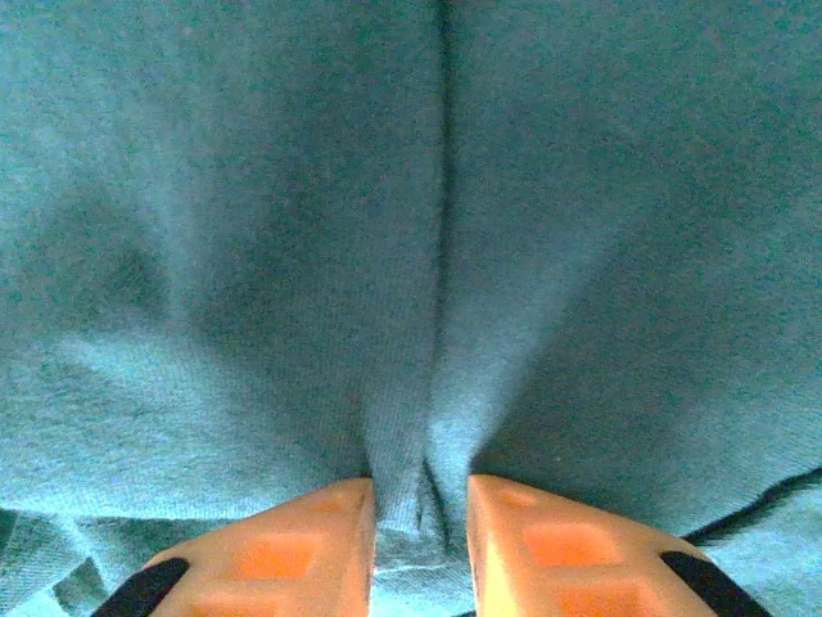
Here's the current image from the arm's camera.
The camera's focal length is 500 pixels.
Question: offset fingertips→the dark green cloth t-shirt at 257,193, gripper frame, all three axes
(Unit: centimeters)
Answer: 2.1 to the left, 5.8 up, 0.6 back

